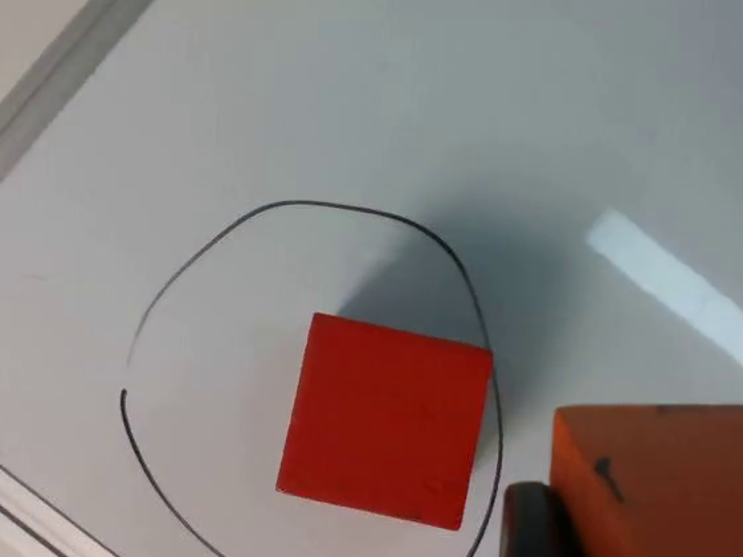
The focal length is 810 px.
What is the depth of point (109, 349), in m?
0.268
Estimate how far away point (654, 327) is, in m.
0.272
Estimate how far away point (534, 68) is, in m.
0.281
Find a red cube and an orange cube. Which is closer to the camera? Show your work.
Red cube: pixel (386, 418), depth ≈ 21.5 cm
Orange cube: pixel (702, 508), depth ≈ 9.3 cm
Comparison: 9.3 < 21.5
Closer: orange cube
